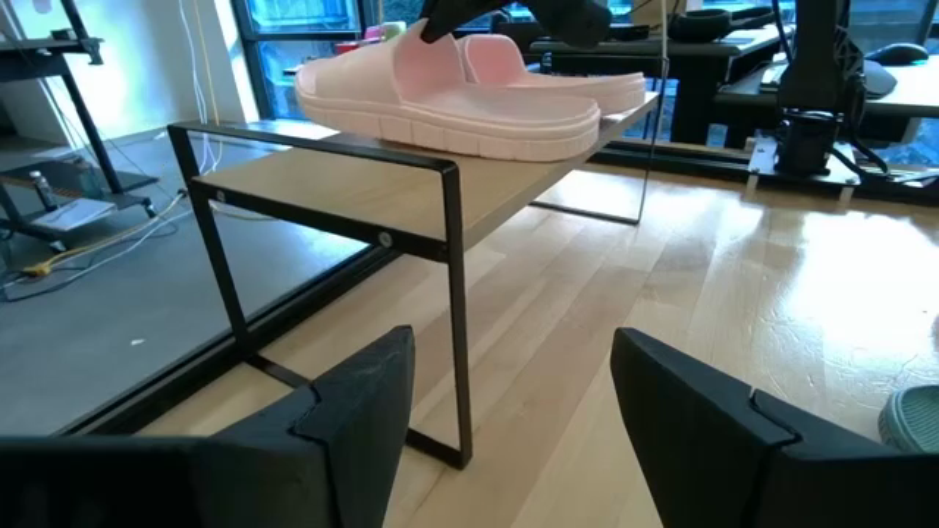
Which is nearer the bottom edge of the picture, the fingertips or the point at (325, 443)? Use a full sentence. The point at (325, 443) is closer to the bottom edge than the fingertips.
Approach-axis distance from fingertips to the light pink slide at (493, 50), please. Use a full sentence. Along where the gripper points, the separation between its tips and the light pink slide at (493, 50) is 360 mm.
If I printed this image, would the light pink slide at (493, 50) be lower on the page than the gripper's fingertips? No.
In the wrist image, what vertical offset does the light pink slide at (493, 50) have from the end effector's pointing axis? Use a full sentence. On the wrist cam picture, the light pink slide at (493, 50) is away from where the fingers aim, vertically, by 94 mm up.
